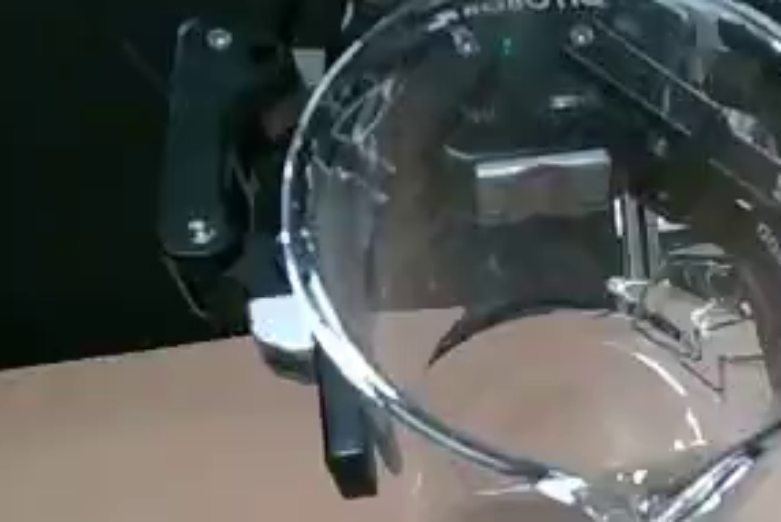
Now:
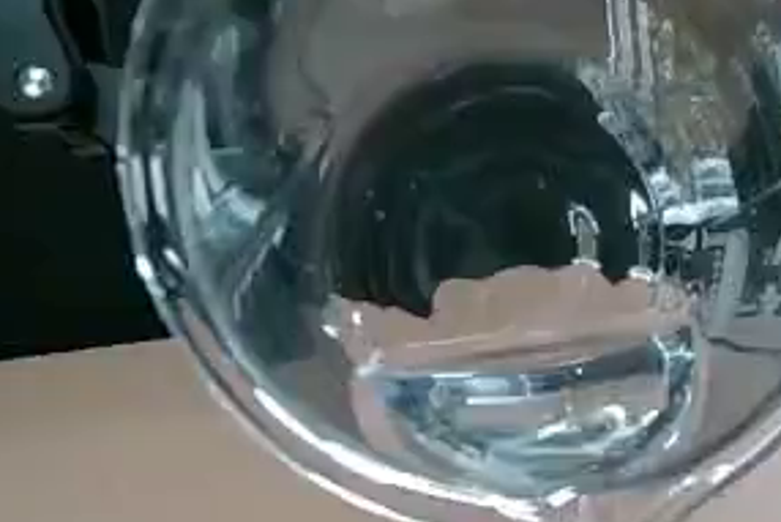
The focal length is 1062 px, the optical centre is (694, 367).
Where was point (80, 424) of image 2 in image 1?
[71, 435]
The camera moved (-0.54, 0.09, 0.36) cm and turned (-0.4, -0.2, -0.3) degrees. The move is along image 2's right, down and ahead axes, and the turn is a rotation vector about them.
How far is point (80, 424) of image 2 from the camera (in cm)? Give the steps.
Same point in image 1: (71, 435)
Lens distortion: small
Without the rotation = (71, 435) rotated by (0.4, 0.2, 0.3) degrees = (76, 424)
Disparity in x = 76 - 80 = -4 px, too small to triangulate
Depth by eye ~ 87.0 cm
